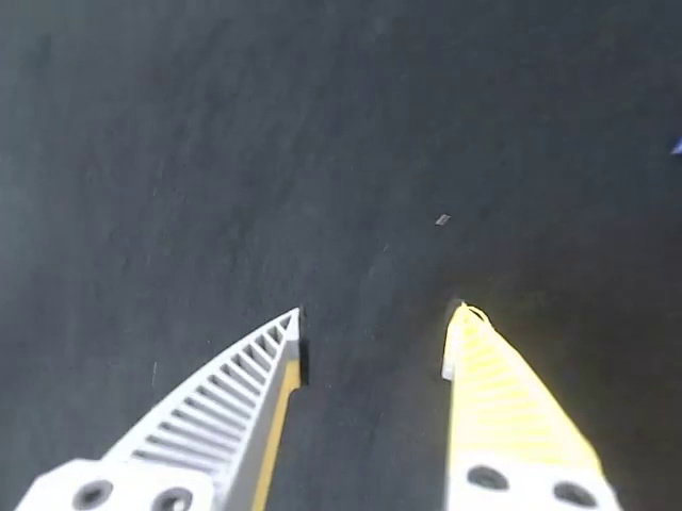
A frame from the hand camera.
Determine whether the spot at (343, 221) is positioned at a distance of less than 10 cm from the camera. no
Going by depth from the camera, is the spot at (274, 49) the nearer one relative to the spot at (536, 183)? no
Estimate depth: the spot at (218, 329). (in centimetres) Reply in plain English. Looks like 20.7 cm.
